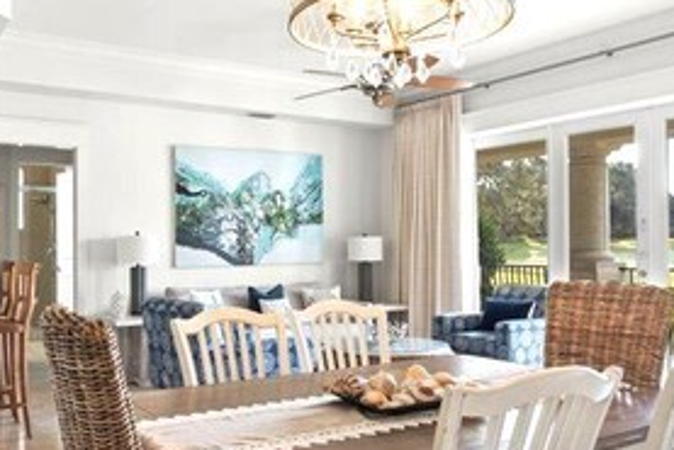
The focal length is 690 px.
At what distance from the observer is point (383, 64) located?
2.51 meters

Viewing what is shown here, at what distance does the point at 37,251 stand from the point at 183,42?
3386mm

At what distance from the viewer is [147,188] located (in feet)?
20.3

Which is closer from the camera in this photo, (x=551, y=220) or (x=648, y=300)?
(x=648, y=300)

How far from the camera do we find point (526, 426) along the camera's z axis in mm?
1317

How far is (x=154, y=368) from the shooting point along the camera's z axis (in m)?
5.23

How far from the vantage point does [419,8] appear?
2.39 metres

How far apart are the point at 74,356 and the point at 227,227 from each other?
5.33 metres

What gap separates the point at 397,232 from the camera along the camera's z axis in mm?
7366

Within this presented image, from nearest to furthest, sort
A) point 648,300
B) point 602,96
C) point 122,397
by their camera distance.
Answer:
point 122,397 < point 648,300 < point 602,96

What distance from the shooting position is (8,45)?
493 centimetres

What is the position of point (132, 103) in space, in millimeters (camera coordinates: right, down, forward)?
(-1868, -1096, 6023)

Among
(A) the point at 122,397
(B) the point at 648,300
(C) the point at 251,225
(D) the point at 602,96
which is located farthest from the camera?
(C) the point at 251,225

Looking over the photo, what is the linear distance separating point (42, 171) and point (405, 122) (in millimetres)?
4016

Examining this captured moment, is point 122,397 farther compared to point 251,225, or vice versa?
point 251,225

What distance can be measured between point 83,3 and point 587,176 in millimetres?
4177

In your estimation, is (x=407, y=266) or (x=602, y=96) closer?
(x=602, y=96)

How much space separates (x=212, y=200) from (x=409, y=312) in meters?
2.26

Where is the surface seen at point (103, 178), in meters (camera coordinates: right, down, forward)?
(-2.12, -0.41, 5.93)

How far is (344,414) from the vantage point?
1.91m

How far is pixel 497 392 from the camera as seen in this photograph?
1.26 meters

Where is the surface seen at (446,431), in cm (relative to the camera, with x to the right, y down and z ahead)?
(18, 37, 125)

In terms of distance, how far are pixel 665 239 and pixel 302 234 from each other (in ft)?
10.7
